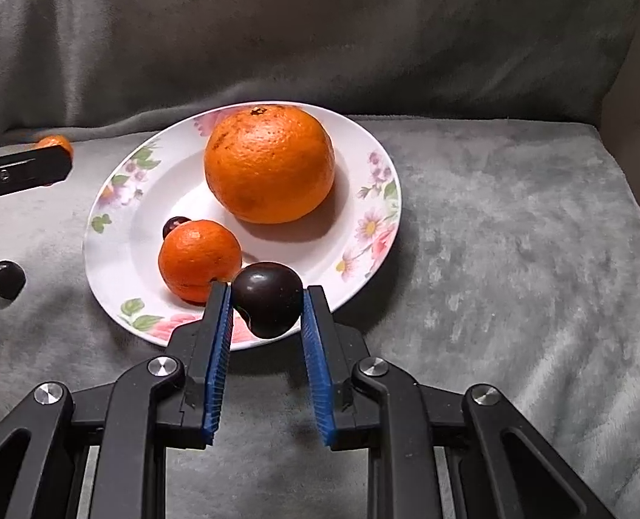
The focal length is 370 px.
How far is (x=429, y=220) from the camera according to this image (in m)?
0.209

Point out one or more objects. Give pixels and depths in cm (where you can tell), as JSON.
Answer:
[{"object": "big orange", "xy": [269, 164], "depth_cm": 17.2}, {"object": "grey blanket", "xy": [503, 254], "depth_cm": 19.1}, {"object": "small dark fruit", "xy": [174, 224]}, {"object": "mandarin", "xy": [199, 259], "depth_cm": 16.3}, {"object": "dark plum", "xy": [6, 279], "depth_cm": 18.7}]

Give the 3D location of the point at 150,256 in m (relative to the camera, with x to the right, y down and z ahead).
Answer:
(-0.096, 0.000, 0.199)

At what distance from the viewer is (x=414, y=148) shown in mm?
246

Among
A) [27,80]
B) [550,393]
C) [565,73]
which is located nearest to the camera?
[550,393]

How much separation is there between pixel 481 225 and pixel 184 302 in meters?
0.167

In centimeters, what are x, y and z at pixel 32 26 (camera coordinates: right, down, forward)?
(-24.5, -19.6, 20.3)

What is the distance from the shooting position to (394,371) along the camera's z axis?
8.3 cm

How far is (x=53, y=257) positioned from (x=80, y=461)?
20.6 cm

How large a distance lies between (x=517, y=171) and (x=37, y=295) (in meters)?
0.330

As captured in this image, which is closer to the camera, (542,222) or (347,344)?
(347,344)

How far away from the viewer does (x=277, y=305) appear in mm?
114

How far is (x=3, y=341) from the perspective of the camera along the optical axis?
6.84 inches

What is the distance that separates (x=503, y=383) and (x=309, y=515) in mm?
99

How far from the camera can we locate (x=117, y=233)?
19.5 centimetres

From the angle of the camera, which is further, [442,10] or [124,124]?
[124,124]

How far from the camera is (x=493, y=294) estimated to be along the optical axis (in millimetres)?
178

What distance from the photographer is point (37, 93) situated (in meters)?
0.268
